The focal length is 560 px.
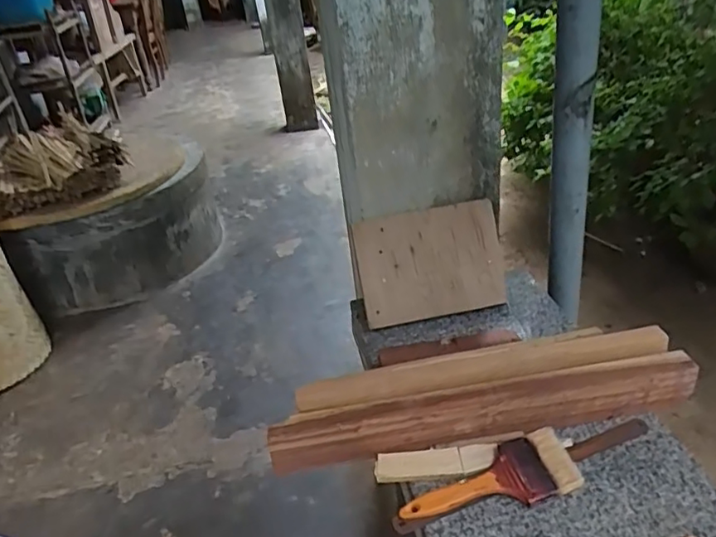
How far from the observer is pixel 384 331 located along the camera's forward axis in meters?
0.825

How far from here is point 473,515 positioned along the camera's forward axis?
561mm

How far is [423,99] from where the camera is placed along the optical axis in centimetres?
77.5

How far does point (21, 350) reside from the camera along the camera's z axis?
177.0cm

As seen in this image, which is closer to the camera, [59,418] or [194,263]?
[59,418]

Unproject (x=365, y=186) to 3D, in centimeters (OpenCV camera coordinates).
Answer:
(1.1, -12.0, 83.0)

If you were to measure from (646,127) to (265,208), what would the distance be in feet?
5.618

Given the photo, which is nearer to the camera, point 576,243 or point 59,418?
point 576,243

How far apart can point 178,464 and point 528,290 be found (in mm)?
1032

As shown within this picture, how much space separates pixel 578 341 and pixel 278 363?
1228 millimetres

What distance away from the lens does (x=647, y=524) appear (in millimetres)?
533

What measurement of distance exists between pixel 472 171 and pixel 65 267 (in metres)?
1.628

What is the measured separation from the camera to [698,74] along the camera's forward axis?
214.7cm

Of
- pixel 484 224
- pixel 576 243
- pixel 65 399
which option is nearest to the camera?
pixel 484 224

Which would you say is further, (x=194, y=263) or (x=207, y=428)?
(x=194, y=263)

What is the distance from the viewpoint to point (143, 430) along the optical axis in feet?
5.059

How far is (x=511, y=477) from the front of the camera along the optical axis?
0.576 metres

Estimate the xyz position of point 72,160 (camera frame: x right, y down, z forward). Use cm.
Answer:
(-94.3, -35.7, 187.2)

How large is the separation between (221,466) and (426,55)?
1112 millimetres

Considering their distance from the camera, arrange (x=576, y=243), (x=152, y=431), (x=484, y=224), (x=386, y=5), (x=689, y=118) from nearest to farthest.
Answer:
(x=386, y=5), (x=484, y=224), (x=576, y=243), (x=152, y=431), (x=689, y=118)

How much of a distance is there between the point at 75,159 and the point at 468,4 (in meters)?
1.570

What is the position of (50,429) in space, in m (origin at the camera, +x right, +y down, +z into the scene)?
(-0.880, 0.461, 1.622)

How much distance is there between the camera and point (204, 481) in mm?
1392
